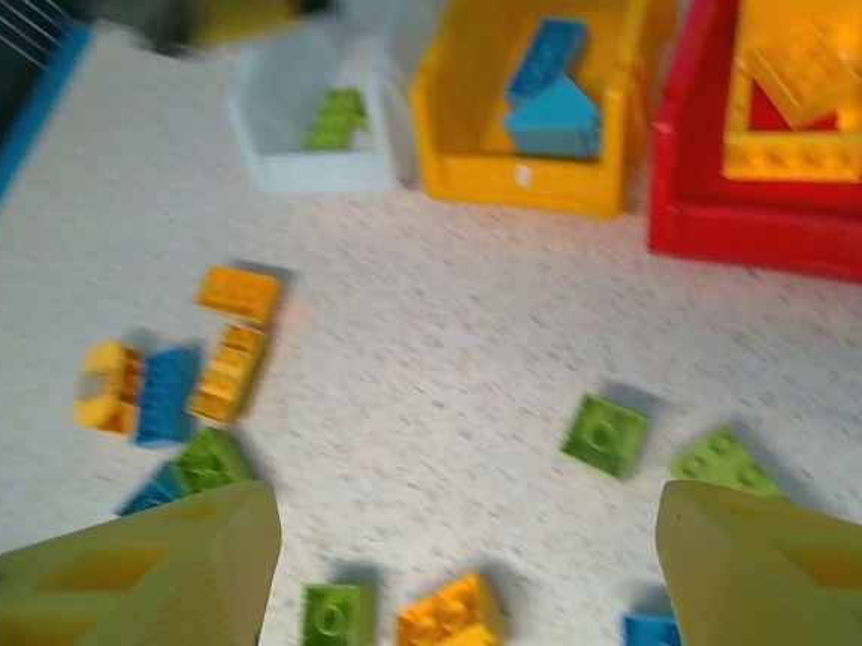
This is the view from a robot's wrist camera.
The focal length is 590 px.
- Would you be wrong to say the small green brick at column 607, row 435 is in neither the centre nor the left of the picture?
- no
- If a visual-servo error is the orange-yellow lego at column 460, row 615's pixel position minus the small green brick at column 607, row 435's, does the x part of that error point left or right?
- left
